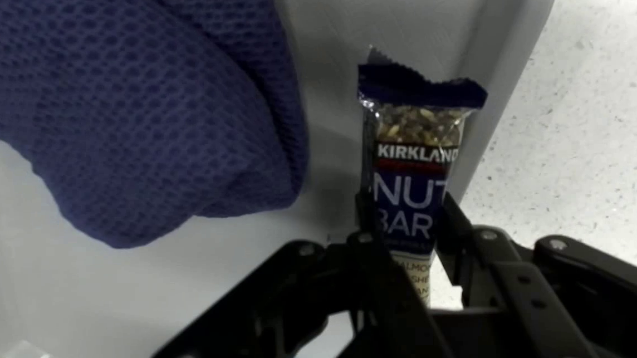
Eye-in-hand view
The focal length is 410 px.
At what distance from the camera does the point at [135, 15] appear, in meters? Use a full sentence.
The depth of the point at [135, 15] is 0.137 m.
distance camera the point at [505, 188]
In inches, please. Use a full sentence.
Seen from the camera, the point at [505, 188] lies at a depth of 8.3 in.
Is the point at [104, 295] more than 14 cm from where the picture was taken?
yes
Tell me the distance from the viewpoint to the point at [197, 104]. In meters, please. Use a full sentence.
The point at [197, 104] appears at a camera distance of 0.138 m.
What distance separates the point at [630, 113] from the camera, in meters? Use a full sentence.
The distance between the lens and the point at [630, 113] is 0.182 m.
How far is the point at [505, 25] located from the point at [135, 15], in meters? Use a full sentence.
Measured point to point, the point at [505, 25] and the point at [135, 15] are 0.138 m apart.
